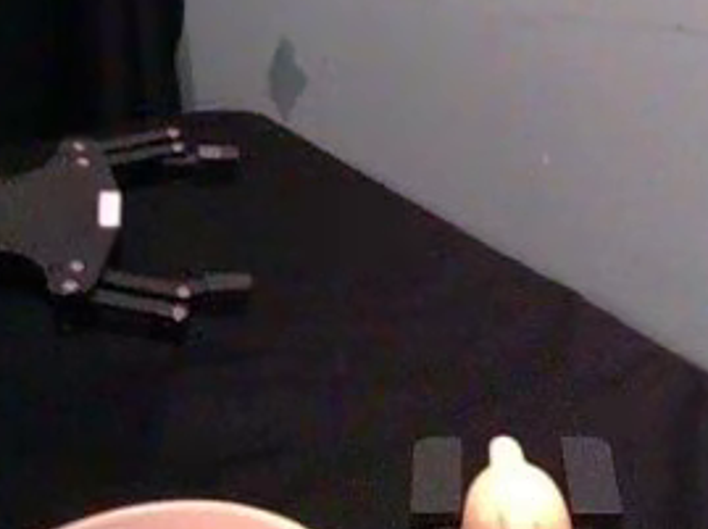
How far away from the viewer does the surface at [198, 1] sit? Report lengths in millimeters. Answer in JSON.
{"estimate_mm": 1015}
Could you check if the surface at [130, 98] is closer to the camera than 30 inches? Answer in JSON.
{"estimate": false}
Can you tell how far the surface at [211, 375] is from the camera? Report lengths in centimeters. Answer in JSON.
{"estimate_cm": 57.1}
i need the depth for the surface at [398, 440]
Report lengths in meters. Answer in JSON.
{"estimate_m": 0.512}
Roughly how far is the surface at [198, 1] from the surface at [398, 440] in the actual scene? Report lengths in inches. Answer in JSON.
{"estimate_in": 24.9}
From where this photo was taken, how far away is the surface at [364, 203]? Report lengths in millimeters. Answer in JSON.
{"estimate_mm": 767}
